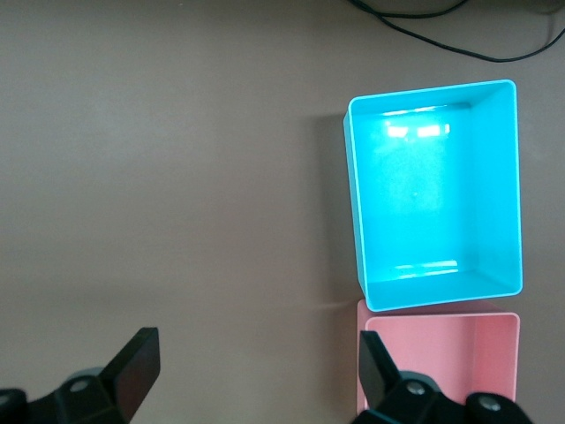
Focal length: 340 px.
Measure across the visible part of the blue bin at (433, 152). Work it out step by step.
Actual size ≈ 31.9 cm
Edges: (428, 90), (448, 301)
Size in the image = √((448 - 428)² + (301 - 90)²) = 212 px
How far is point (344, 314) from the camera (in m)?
0.624
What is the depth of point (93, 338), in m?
0.625
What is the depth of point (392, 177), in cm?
59.8
